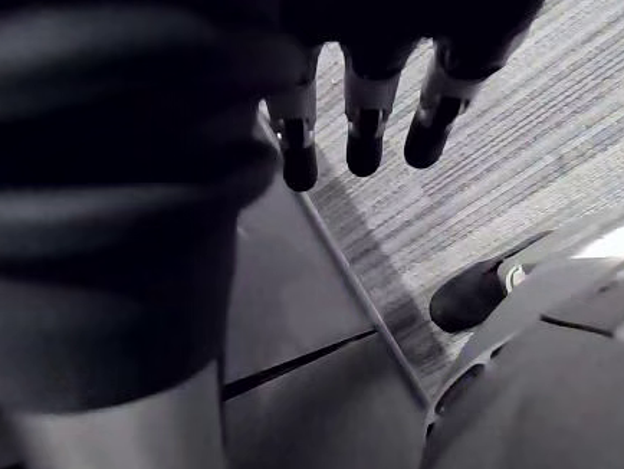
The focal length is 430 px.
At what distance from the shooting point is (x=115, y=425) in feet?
0.259

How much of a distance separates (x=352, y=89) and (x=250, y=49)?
0.116 m

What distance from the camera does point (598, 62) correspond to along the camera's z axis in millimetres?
560

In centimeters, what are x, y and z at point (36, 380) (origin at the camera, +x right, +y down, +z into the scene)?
(-4.8, 2.5, 7.3)

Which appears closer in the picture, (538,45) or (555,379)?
(555,379)

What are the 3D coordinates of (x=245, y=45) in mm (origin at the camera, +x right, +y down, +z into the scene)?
(-10, -28, 66)

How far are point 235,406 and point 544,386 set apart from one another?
0.379ft

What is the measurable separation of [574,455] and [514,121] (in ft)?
1.836

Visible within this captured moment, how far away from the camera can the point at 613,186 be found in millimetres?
544

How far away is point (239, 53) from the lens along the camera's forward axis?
66 mm

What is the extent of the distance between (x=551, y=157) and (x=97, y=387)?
61.5 centimetres

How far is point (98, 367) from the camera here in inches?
2.92

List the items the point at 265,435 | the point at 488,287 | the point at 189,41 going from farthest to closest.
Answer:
the point at 488,287 > the point at 265,435 > the point at 189,41

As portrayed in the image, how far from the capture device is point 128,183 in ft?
0.206

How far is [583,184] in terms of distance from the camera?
1.820 feet

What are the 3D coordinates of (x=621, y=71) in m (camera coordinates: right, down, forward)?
(0.379, -0.198, 0.551)

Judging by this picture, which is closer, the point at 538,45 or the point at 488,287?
the point at 488,287

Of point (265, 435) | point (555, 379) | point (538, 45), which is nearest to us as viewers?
point (555, 379)

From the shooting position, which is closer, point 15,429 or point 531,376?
point 15,429

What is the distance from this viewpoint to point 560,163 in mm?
566

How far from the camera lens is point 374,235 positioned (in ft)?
2.095

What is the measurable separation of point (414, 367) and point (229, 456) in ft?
1.573

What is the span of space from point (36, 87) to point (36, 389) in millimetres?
52
